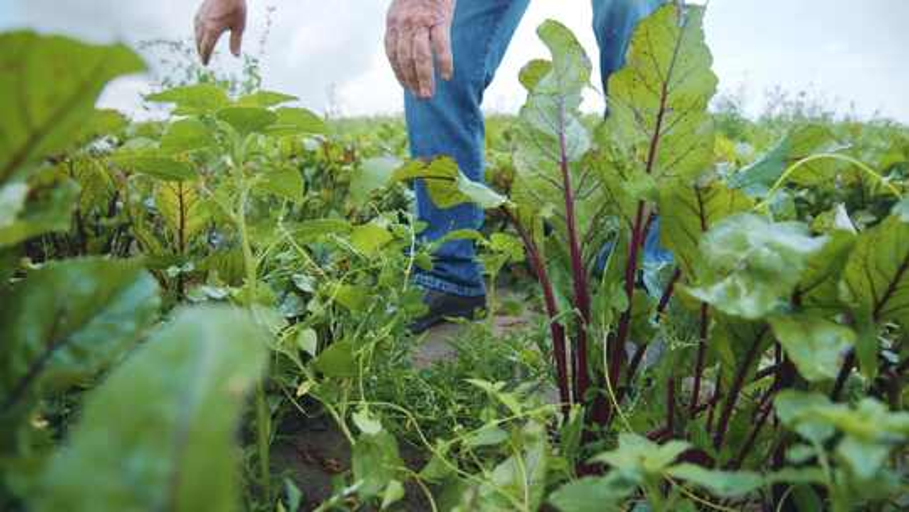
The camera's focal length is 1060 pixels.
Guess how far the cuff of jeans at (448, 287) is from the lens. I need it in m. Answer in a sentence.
The cuff of jeans at (448, 287) is at a depth of 2.327 m.

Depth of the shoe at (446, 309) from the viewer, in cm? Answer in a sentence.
From the viewpoint of this photo, the shoe at (446, 309) is 232.4 cm away.

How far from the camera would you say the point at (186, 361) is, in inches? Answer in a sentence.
The range from the camera to the point at (186, 361) is 30.1 in.

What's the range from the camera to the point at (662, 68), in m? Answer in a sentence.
The range from the camera to the point at (662, 68) is 1.285 m.

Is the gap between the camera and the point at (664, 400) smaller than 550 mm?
no

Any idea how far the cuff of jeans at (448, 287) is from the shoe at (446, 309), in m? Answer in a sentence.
distance from the cuff of jeans at (448, 287) to the shoe at (446, 309) is roughly 0.048 m

